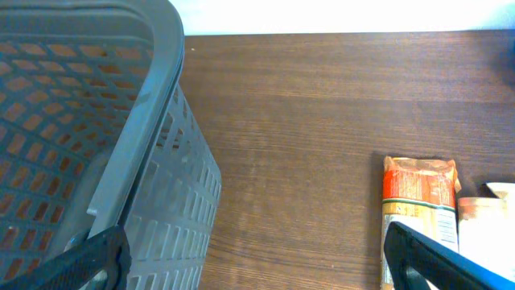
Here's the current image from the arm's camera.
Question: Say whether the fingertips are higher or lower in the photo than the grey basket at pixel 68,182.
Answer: Lower.

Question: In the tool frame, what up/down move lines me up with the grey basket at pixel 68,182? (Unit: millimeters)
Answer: 158mm down.

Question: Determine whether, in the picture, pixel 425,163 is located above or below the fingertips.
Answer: Above.

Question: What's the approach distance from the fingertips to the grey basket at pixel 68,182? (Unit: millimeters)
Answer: Approx. 267mm.

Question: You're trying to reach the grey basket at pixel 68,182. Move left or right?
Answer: Left.

